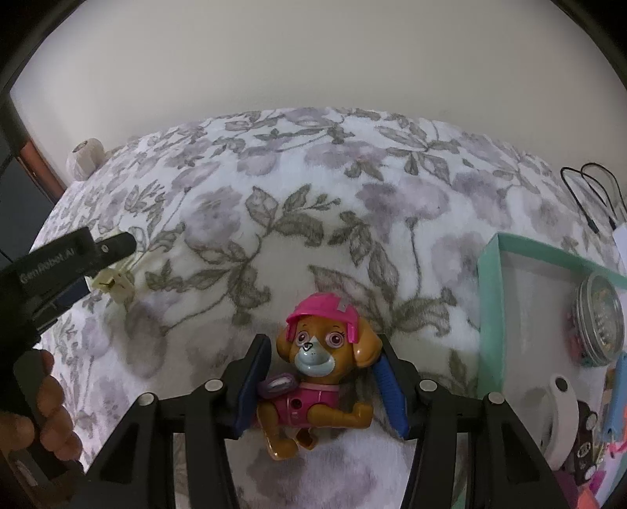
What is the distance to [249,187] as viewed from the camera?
19.5cm

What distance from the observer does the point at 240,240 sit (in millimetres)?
169

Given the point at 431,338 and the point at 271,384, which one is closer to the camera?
the point at 271,384

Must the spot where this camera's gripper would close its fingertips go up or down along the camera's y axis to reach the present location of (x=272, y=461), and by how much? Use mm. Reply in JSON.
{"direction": "down", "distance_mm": 64}

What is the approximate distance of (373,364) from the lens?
10.6 centimetres

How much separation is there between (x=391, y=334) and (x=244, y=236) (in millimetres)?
121

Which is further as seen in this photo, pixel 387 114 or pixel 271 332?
pixel 387 114

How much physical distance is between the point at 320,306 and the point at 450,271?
0.304ft

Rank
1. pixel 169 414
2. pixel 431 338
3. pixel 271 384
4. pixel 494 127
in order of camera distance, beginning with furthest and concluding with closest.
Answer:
pixel 494 127, pixel 431 338, pixel 271 384, pixel 169 414

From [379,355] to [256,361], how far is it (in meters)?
0.053

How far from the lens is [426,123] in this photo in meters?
0.226

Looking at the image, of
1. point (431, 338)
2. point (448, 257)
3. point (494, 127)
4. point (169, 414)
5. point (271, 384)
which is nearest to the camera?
point (169, 414)

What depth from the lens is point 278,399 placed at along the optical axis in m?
0.092

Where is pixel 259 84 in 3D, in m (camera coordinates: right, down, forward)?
(-0.087, -0.288, 0.271)

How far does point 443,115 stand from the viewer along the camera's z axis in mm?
243

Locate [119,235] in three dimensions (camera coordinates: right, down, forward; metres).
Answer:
(-0.142, -0.029, 0.129)

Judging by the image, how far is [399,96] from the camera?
0.243m

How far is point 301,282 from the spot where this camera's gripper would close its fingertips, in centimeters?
3.9

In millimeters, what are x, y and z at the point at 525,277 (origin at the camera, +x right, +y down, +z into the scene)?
(147, 1, 124)

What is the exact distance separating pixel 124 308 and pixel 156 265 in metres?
0.050

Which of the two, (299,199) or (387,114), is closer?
(299,199)

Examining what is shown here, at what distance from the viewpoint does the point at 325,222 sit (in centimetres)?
16.7

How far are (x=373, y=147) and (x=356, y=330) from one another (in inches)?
7.32

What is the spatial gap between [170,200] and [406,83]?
319mm

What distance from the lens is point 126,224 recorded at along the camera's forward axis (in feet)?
0.685

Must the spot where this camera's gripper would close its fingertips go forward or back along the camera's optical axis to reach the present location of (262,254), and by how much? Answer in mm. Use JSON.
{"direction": "forward", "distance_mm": 32}

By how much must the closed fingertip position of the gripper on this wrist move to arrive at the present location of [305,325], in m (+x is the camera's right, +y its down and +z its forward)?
(-0.006, -0.015, -0.026)
